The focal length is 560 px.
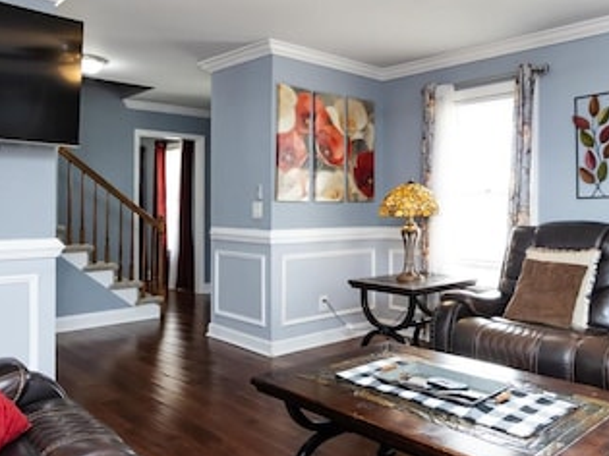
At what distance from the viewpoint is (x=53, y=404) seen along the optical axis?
85.0 inches

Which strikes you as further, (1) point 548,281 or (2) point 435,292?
(2) point 435,292

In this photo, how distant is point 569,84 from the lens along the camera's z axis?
378 cm

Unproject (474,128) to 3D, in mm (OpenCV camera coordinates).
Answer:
(1455, -846, 4504)

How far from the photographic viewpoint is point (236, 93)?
4882 mm

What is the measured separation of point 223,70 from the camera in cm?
504

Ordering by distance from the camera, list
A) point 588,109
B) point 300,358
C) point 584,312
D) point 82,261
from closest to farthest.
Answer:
point 584,312 → point 588,109 → point 300,358 → point 82,261

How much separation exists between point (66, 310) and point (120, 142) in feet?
6.73

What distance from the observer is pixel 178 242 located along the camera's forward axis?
27.0 ft

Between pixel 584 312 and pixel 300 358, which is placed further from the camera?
pixel 300 358

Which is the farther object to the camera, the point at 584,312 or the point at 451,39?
the point at 451,39

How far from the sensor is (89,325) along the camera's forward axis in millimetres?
5952

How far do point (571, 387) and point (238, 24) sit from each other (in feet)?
10.6

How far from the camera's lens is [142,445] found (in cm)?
301

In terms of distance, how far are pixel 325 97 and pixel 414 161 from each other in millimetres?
991

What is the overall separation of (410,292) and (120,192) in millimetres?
4005

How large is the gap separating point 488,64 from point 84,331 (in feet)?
14.7

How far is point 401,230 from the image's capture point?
15.6 feet

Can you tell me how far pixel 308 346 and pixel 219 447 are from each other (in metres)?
1.87

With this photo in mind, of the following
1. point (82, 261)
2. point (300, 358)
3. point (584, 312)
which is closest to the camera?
point (584, 312)

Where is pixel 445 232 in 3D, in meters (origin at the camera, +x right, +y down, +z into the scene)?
(1.24, 0.04, 4.67)

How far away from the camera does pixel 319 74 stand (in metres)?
4.80

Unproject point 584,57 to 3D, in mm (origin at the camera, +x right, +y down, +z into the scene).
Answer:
(2030, -1238, 3686)
